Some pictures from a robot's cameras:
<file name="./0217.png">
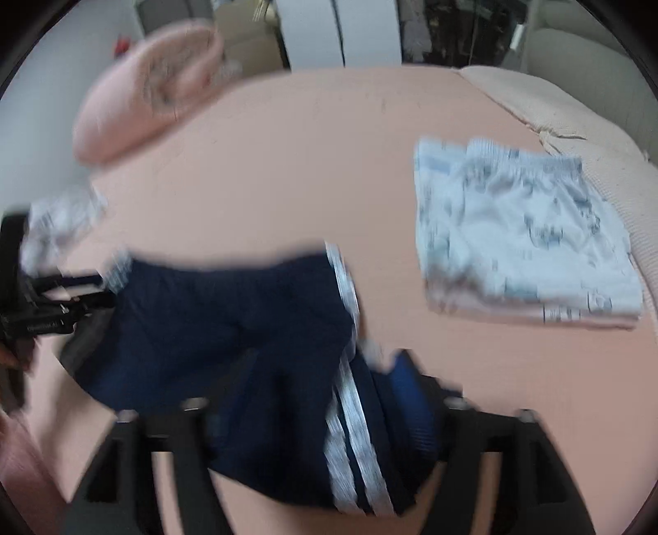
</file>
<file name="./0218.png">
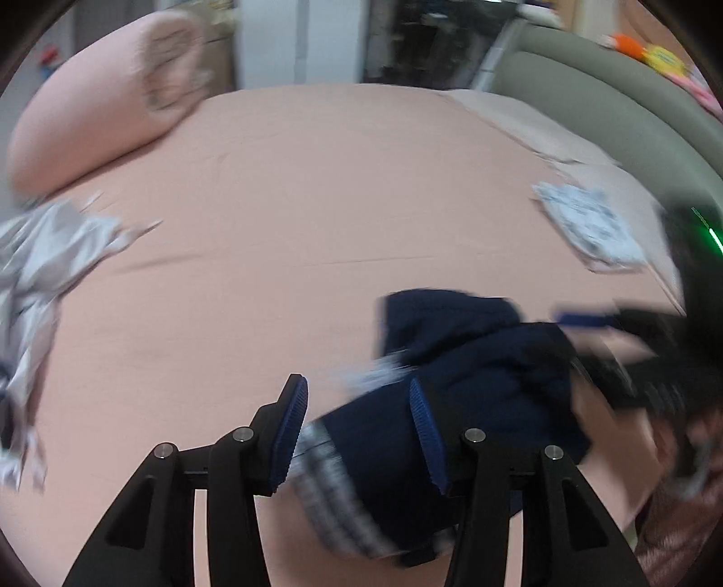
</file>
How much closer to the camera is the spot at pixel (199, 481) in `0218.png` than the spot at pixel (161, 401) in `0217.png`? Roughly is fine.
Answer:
0.07 m
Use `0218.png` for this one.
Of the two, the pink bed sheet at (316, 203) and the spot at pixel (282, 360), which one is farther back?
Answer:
The pink bed sheet at (316, 203)
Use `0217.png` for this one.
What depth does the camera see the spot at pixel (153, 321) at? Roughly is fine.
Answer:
0.17 m
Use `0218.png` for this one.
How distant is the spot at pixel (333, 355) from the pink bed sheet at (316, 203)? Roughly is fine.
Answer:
0.15 m
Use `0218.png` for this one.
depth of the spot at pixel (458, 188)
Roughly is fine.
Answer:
0.29 m
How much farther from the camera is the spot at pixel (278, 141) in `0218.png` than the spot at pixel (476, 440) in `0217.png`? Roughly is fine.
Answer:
0.27 m
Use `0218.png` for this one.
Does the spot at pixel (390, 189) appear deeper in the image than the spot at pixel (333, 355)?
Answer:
Yes
